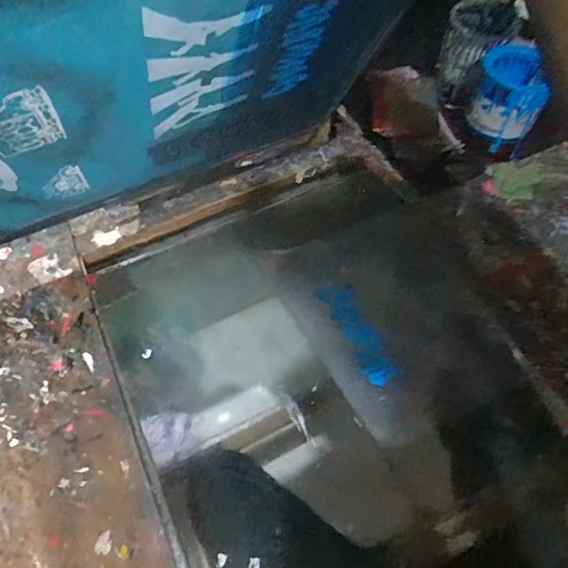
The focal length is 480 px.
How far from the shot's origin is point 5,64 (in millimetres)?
296

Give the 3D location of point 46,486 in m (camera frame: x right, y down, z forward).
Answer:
(-0.265, 0.225, 0.529)

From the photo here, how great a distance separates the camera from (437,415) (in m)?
0.571

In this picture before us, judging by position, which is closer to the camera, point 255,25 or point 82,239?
point 255,25

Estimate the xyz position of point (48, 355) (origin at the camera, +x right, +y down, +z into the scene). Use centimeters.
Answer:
(-29.9, 9.1, 60.6)

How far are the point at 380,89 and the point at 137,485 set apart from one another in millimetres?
647

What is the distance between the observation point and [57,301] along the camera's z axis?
2.144 feet

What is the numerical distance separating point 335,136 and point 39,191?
48.4cm

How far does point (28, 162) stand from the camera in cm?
44.2

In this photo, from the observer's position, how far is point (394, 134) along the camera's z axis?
2.391ft

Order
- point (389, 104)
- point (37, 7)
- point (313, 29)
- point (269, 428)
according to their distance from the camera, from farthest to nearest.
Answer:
1. point (269, 428)
2. point (389, 104)
3. point (313, 29)
4. point (37, 7)

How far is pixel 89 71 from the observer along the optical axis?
0.339m

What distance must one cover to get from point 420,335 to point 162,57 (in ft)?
1.528

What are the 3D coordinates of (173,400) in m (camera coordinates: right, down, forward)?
(-0.279, 0.295, 1.205)

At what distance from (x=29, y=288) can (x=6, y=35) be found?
1.519 ft

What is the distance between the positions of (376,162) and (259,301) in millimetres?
537

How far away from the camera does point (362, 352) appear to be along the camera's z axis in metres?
0.610

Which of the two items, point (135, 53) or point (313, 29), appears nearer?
point (135, 53)

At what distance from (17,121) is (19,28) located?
0.348 feet

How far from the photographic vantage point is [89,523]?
1.680ft

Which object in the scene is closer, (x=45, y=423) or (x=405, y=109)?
(x=45, y=423)

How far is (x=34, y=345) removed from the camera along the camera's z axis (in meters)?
0.613

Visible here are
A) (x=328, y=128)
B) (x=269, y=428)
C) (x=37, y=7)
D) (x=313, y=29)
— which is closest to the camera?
(x=37, y=7)
